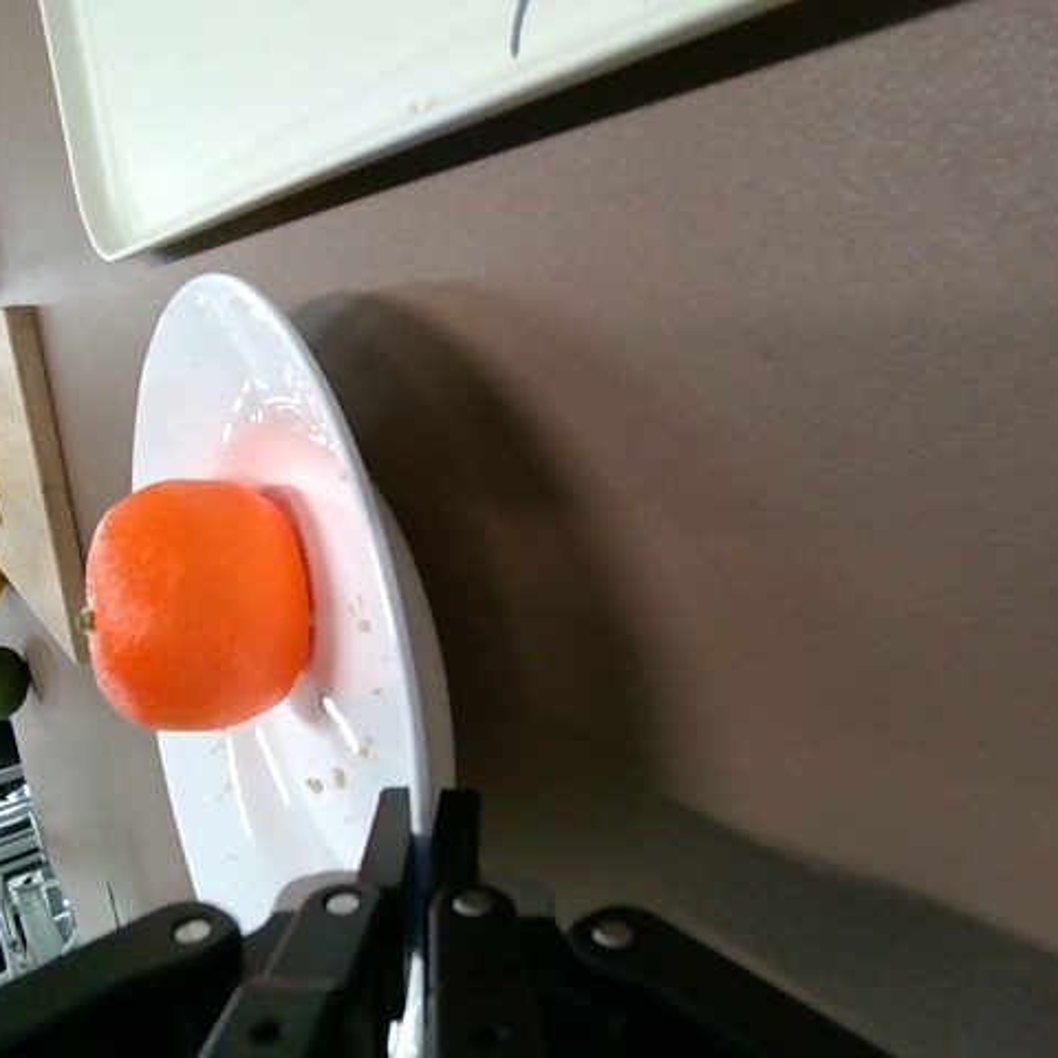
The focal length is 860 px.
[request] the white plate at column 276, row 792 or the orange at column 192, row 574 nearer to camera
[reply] The orange
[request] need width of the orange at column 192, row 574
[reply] 55 mm
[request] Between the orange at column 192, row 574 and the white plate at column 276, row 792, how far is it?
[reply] 97 mm
